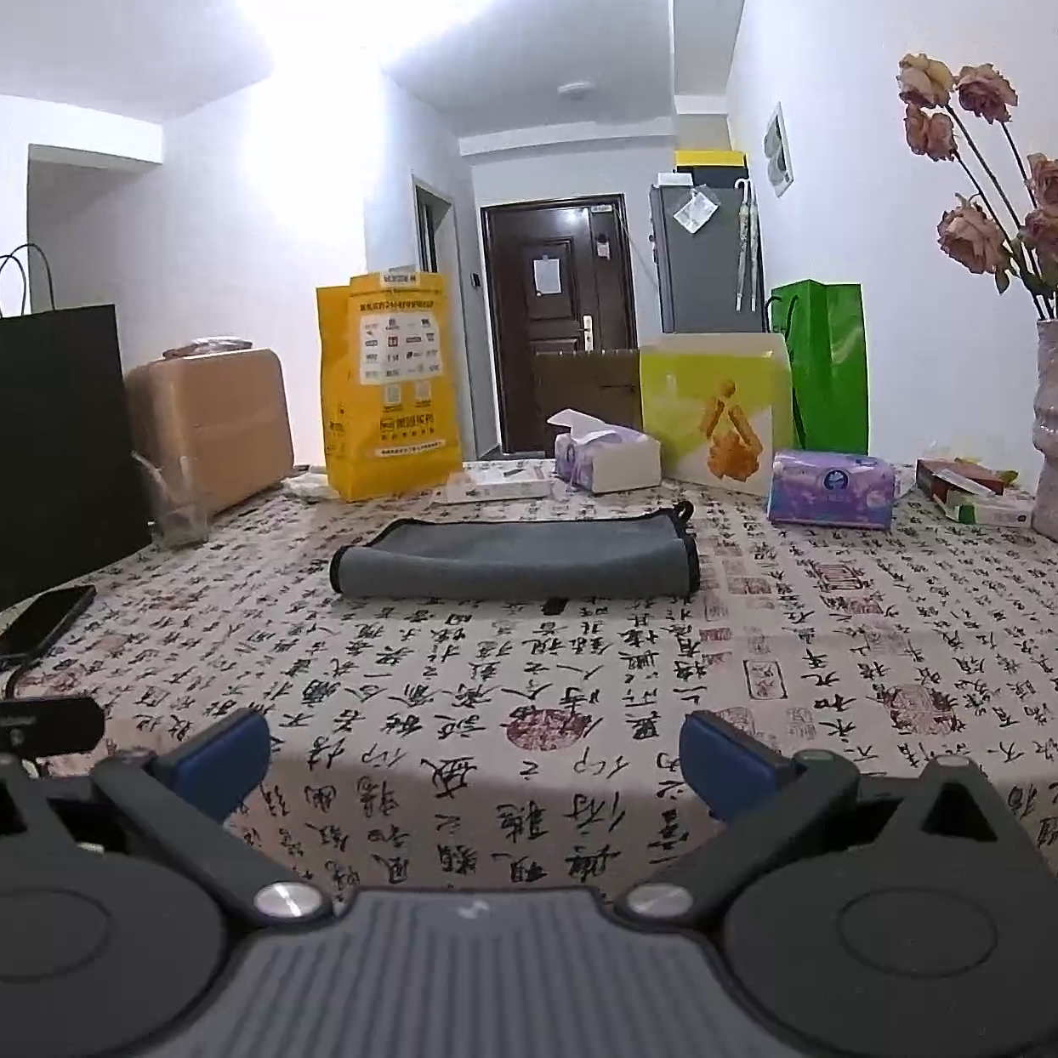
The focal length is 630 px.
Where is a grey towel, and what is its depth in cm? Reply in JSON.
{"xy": [638, 556], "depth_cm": 46.7}
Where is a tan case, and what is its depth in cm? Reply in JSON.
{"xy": [218, 411], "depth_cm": 82.7}
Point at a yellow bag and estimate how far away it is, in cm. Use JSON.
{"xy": [388, 395], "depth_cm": 81.3}
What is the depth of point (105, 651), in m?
0.446
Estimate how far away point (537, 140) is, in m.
4.079
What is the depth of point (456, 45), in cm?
263.4
